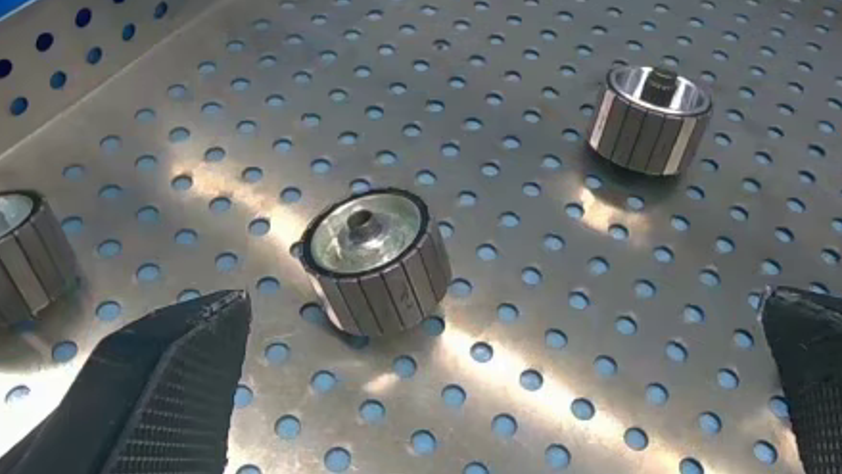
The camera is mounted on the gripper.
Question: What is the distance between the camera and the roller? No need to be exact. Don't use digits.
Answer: Two hundred fourteen millimetres.

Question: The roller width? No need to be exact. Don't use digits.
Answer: Thirty-seven millimetres.

